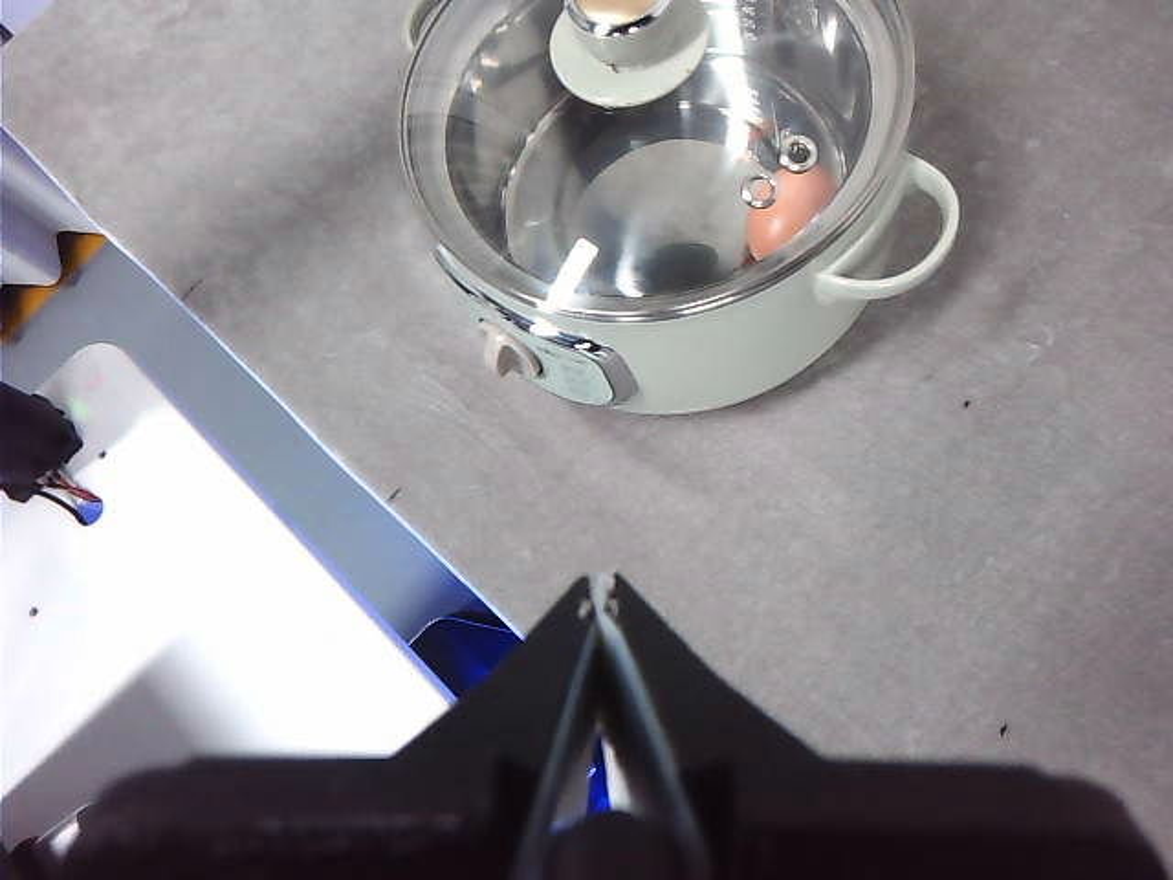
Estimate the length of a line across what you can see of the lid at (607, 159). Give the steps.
Actual span: about 23.4 cm
Edges: (405, 159), (895, 159)
Apparent span = 895 - 405 = 490 px
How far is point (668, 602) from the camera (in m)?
0.447
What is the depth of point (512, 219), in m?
0.497
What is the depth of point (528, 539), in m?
0.473
